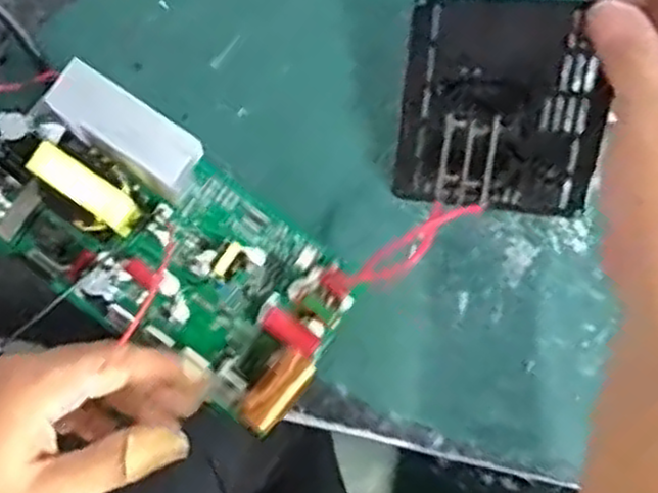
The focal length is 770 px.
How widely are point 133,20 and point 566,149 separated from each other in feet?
0.72

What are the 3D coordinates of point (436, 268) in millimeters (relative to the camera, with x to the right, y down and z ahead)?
(51, 11, 396)

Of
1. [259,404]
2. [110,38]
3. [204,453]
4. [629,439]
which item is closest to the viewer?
[629,439]

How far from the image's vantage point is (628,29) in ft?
1.06

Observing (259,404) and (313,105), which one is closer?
(259,404)

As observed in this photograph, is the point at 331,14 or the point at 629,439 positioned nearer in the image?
the point at 629,439

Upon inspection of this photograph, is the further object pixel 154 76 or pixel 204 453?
pixel 204 453

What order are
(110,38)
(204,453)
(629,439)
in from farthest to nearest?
(204,453)
(110,38)
(629,439)

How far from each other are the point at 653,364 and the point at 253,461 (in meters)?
0.29

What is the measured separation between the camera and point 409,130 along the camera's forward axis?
382mm

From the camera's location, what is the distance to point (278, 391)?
341mm

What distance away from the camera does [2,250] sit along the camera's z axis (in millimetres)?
361

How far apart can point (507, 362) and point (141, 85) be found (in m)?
0.23

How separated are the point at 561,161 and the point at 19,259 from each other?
0.855 ft

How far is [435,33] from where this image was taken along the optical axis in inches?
14.19

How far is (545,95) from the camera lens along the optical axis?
363mm

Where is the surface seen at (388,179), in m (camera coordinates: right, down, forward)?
(0.027, -0.034, 0.397)

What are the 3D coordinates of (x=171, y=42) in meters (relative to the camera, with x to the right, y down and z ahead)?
(-0.083, -0.106, 0.392)

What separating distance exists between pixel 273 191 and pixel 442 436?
147 mm

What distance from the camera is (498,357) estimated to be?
399mm

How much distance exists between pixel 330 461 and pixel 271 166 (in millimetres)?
256

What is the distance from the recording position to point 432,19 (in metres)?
0.36

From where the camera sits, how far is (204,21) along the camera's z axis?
39.5cm
